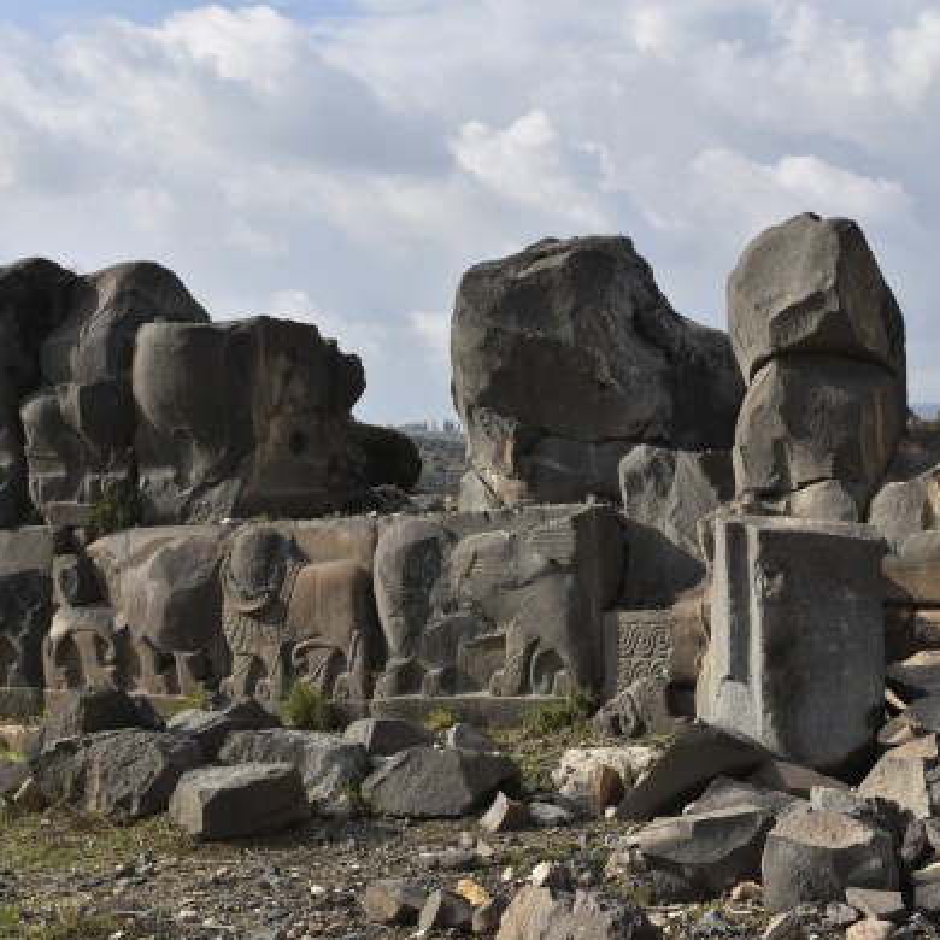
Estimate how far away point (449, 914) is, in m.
5.80
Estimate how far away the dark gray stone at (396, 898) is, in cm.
601.6
